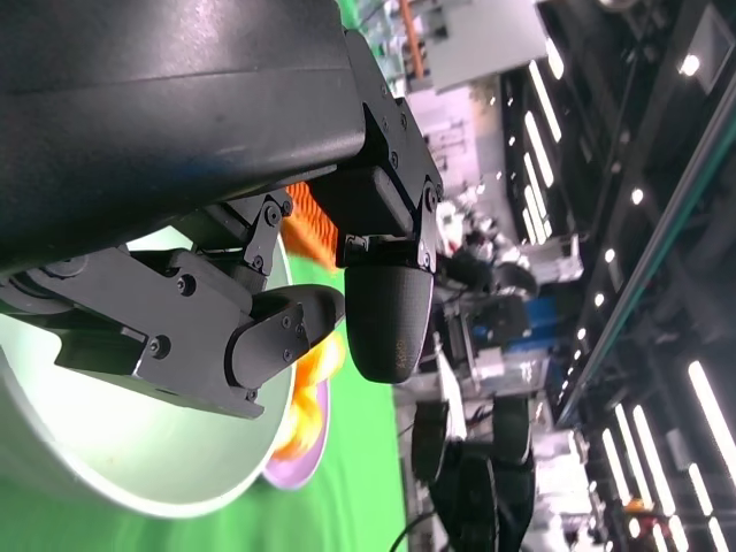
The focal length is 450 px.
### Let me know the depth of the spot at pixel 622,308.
About 558.9 centimetres.

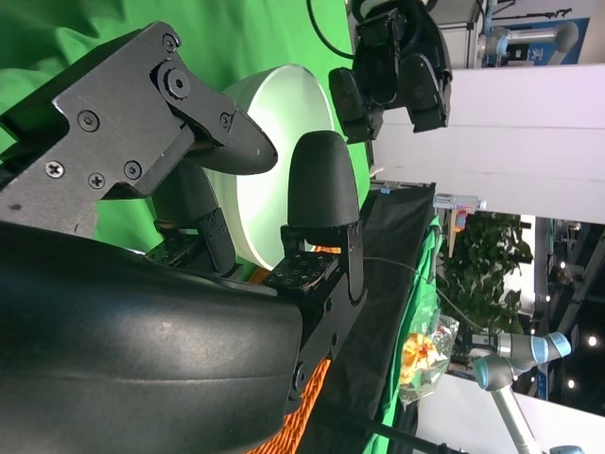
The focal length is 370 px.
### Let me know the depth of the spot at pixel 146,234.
About 30.9 centimetres.

